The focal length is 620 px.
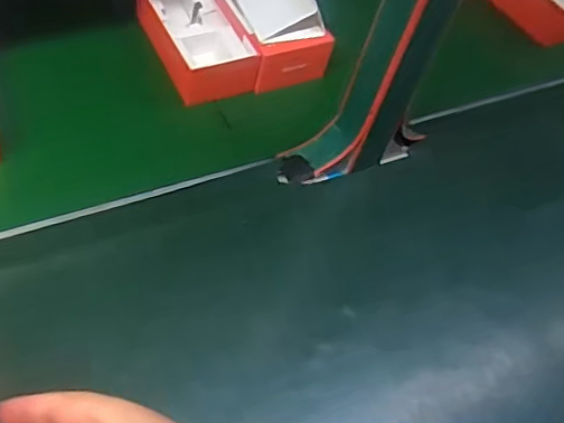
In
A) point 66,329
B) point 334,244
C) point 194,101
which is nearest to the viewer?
point 66,329

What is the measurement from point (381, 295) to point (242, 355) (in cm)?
15.2

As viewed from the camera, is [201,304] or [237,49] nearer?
[201,304]

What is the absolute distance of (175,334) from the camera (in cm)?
54.8

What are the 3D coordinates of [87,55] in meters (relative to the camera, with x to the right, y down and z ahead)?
(-0.254, -0.203, 0.780)

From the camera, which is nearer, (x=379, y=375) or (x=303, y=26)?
(x=379, y=375)

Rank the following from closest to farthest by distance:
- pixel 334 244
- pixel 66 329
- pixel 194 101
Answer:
pixel 66 329, pixel 334 244, pixel 194 101

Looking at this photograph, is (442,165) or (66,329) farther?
(442,165)

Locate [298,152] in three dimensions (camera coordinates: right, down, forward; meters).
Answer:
(0.013, -0.063, 0.693)

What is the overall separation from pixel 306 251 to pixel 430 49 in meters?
0.211

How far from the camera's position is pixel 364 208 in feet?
2.205

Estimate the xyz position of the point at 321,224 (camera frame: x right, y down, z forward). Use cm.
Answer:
(3.6, 1.4, 64.6)

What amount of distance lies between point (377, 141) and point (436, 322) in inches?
7.50

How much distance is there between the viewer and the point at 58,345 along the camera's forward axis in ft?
1.715

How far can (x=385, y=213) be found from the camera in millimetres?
684

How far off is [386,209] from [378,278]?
0.291ft

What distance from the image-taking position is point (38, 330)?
523 mm

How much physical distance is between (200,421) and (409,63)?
1.180 feet

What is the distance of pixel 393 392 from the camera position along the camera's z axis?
569 mm

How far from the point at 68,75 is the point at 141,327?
38.0cm

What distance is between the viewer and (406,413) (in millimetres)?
562

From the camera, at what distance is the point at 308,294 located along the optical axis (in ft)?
1.969

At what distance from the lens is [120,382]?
0.517 meters
